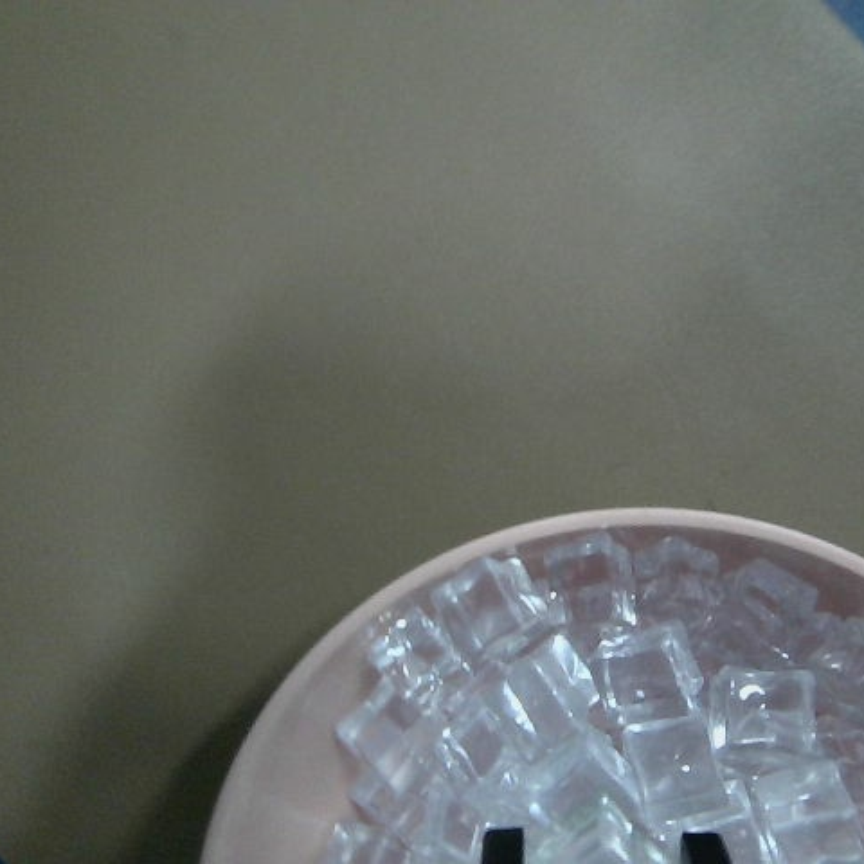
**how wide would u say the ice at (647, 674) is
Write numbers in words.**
three centimetres

